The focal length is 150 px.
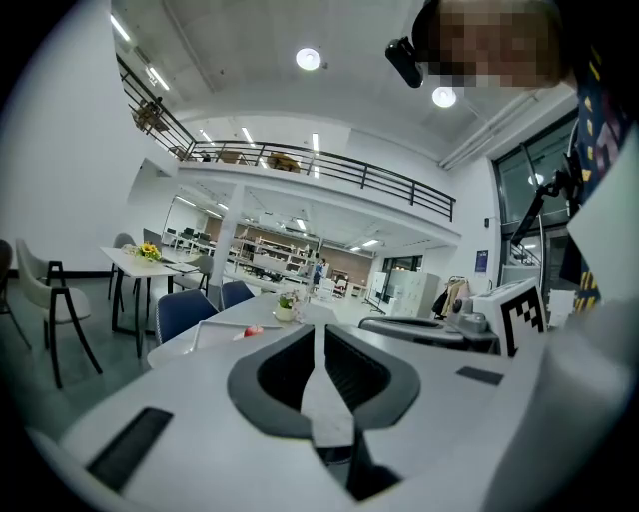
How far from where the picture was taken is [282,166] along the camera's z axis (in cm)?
334.3

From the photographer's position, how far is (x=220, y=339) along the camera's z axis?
0.445 meters

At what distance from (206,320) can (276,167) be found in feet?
12.429

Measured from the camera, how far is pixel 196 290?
2.074 feet

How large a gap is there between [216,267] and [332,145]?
503.3 centimetres

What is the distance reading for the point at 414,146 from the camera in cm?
320.1

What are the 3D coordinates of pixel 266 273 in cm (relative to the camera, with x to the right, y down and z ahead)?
(-194.2, 72.6, 532.8)

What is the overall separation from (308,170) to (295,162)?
0.448 m

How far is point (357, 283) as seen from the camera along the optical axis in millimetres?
6251

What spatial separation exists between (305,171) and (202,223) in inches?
204.82

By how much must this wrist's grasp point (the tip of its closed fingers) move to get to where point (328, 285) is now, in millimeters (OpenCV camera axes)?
(375, 1156, 5527)

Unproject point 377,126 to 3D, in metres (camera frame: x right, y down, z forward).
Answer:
(1.552, -3.352, 3.110)

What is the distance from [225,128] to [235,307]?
262.61 inches

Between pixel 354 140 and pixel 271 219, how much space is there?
3045 mm

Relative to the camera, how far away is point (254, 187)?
2.976 meters

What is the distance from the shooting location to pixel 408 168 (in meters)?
3.274

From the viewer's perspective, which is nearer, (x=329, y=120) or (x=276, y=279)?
(x=329, y=120)

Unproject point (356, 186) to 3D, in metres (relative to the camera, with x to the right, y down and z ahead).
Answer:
(0.843, -1.493, 3.119)

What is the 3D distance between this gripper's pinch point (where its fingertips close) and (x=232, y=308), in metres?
0.850

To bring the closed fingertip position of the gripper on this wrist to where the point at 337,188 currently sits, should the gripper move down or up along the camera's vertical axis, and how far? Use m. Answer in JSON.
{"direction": "up", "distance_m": 1.349}

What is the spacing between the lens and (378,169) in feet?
10.184

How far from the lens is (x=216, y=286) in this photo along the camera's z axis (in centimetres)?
271.8

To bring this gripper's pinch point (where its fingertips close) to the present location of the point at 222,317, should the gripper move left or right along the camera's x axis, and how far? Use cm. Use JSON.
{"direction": "left", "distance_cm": 47.1}

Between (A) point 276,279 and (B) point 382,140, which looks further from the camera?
(A) point 276,279
